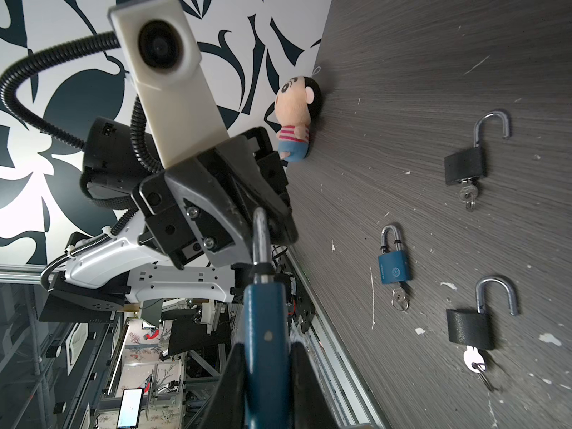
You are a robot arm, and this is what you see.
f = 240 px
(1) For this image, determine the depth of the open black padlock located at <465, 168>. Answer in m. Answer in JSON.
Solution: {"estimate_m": 0.252}
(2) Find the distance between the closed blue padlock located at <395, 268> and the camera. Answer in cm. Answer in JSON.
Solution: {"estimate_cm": 30.6}
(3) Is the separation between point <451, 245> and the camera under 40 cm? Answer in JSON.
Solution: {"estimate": true}
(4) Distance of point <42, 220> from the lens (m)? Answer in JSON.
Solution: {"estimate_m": 0.601}
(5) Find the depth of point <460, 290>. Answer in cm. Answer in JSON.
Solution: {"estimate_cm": 25.1}
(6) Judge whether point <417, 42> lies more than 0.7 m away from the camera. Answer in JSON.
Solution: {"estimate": false}
